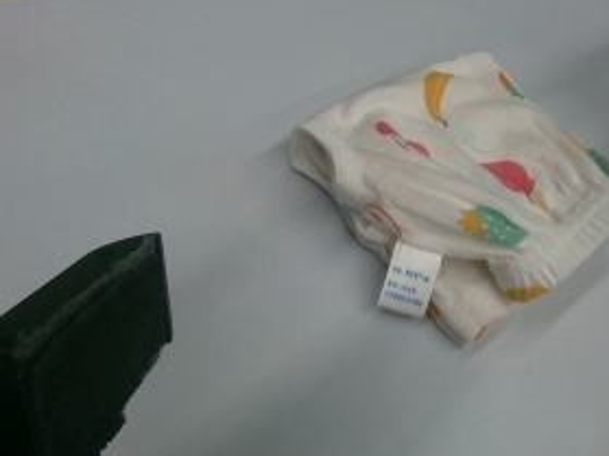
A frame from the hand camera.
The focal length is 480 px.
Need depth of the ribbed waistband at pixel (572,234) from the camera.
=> I'd say 19.9 cm.
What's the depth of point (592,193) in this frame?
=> The depth is 21.4 cm.
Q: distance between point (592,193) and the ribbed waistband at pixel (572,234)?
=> Estimated: 3.1 cm.
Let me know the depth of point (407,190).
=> I'd estimate 19.5 cm.
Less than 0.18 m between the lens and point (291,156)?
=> no
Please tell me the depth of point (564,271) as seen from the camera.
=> About 18.8 cm from the camera.
